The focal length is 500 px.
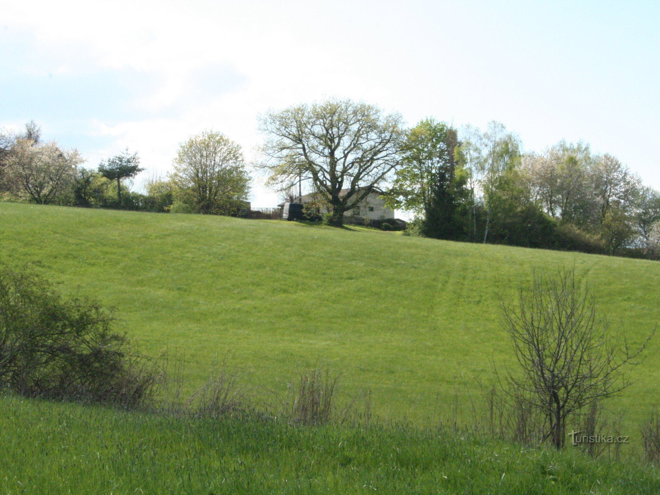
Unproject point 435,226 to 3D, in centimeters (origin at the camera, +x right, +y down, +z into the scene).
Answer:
(1228, -246, 5756)

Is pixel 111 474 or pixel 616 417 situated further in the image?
pixel 616 417

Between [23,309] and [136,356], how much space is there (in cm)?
234

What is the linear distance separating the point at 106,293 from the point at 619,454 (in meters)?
20.2

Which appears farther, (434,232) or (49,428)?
(434,232)

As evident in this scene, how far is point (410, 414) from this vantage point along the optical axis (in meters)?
12.7

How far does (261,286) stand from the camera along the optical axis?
83.5ft

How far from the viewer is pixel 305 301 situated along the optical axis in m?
23.9

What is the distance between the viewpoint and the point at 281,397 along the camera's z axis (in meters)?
12.2

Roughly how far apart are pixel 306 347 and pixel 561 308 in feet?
36.6

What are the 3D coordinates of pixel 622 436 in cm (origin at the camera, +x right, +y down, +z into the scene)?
(554, 359, 943)

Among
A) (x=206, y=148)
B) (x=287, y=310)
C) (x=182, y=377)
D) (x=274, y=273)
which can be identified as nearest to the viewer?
(x=182, y=377)

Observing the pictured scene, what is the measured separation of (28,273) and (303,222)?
156 feet

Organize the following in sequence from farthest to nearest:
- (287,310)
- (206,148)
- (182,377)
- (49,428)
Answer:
1. (206,148)
2. (287,310)
3. (182,377)
4. (49,428)

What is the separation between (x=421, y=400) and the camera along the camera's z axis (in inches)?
560

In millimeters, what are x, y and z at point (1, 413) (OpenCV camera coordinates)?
(-4346, 2197, 6538)

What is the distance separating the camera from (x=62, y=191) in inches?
2048

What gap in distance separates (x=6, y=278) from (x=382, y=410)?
9.21m

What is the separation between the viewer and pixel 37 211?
110 feet

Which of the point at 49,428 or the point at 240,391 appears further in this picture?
the point at 240,391

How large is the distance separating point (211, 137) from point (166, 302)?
37.1m

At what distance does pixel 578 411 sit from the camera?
12.3 meters

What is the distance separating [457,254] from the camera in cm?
3373
